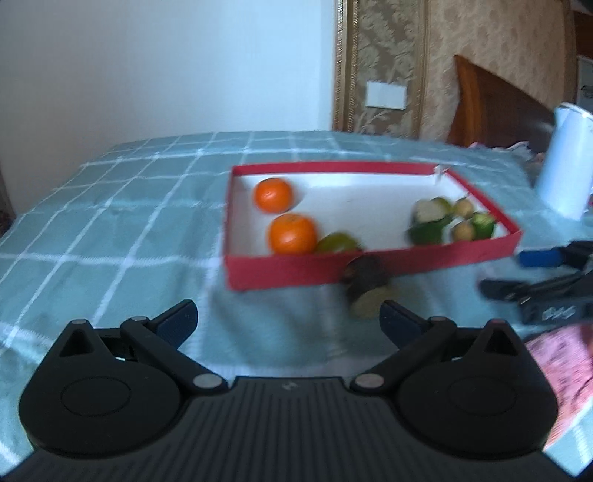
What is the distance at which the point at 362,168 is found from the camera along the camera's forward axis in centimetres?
35.9

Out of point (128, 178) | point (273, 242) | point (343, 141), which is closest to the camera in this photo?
point (273, 242)

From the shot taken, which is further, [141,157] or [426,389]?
[141,157]

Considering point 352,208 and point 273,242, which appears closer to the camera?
point 273,242

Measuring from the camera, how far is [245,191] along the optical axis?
33.7 cm

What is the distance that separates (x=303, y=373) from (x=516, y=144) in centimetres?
166.8

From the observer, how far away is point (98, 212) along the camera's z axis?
0.30m

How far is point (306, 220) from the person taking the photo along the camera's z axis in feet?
0.73

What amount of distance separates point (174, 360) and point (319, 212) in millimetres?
250

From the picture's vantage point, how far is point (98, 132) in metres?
0.67

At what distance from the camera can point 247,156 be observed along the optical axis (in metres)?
0.47

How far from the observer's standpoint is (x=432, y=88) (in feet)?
3.03

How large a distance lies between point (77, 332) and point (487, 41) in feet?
5.50

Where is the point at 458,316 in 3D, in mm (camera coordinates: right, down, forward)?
(132, 64, 181)

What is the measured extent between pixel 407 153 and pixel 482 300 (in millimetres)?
422

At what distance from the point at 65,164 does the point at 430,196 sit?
3.299 ft

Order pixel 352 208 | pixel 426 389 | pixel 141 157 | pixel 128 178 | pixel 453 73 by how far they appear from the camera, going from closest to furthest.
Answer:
1. pixel 426 389
2. pixel 352 208
3. pixel 128 178
4. pixel 141 157
5. pixel 453 73

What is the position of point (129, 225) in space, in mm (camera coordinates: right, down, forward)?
(-180, -10, 276)

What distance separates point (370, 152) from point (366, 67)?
1.502 feet

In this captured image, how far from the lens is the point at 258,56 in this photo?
726mm

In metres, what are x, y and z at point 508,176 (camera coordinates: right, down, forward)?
(0.526, -0.138, 0.499)

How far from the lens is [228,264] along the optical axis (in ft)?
0.61

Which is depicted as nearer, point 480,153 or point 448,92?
point 480,153
